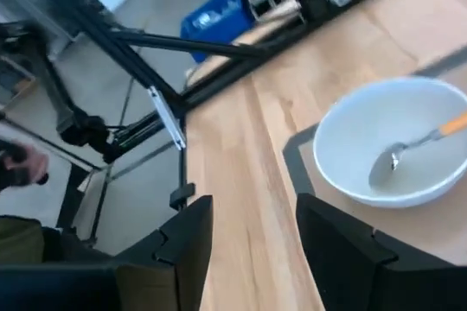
Question: If only the right half of the picture were kept, would the spoon near x=387, y=161 be cropped out?
Answer: no

Question: If the camera panned right, would the spoon near x=387, y=161's distance from the centre of the view grow?
Answer: no

